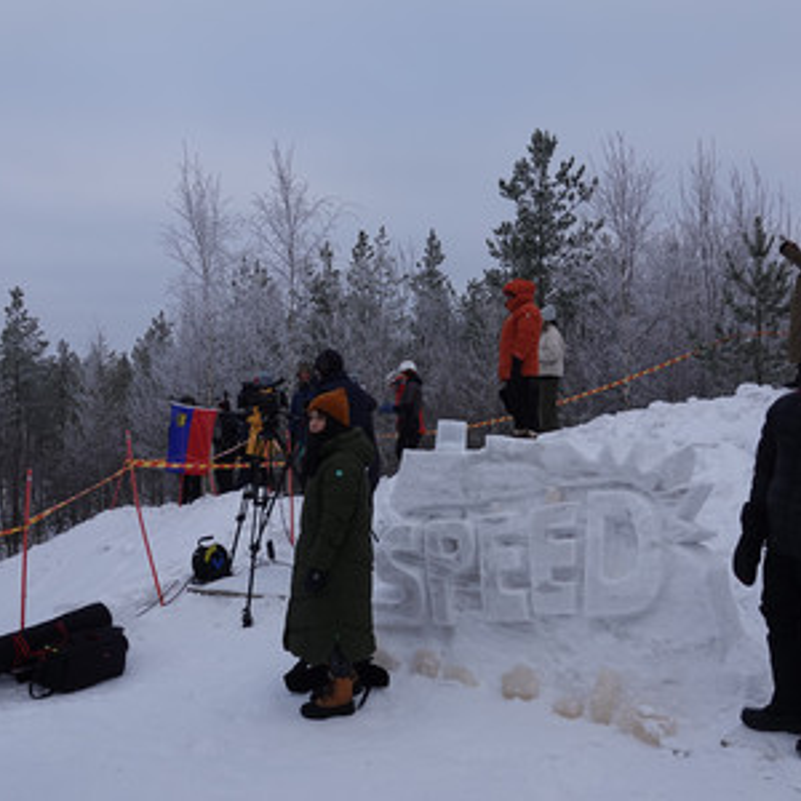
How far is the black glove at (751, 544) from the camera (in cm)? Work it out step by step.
Edge pixels: (756, 506), (741, 584)
True size: about 33.9 cm
Size in the image = sqrt((756 - 741)^2 + (584 - 506)^2) = 79 px
Focal length: about 900 px
Distance = focal length * true size / size in the image = 900 * 33.9 / 79 = 386.2 cm
